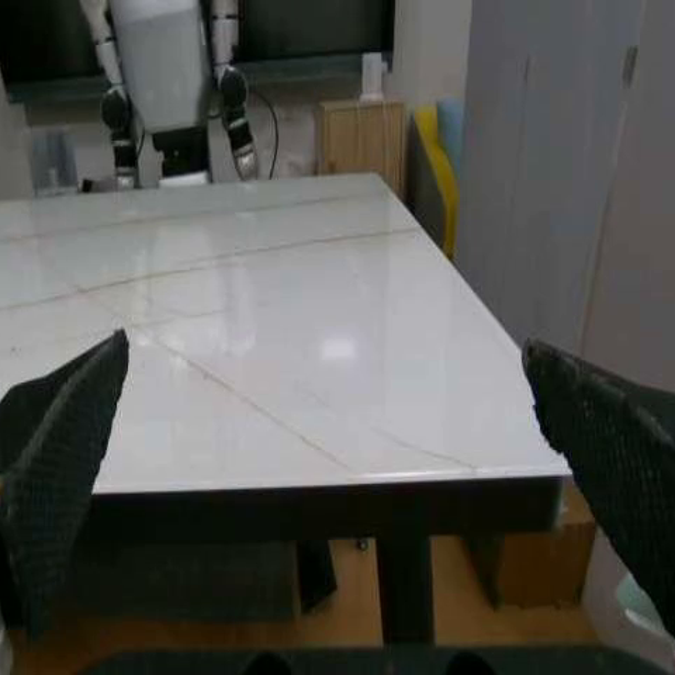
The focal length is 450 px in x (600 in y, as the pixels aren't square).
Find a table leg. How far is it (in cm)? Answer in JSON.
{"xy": [402, 558], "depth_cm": 35.5}
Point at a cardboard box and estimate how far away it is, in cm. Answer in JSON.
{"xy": [525, 570], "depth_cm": 103.1}
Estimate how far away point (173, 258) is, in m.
0.585
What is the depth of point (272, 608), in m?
1.085
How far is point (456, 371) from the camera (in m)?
0.333
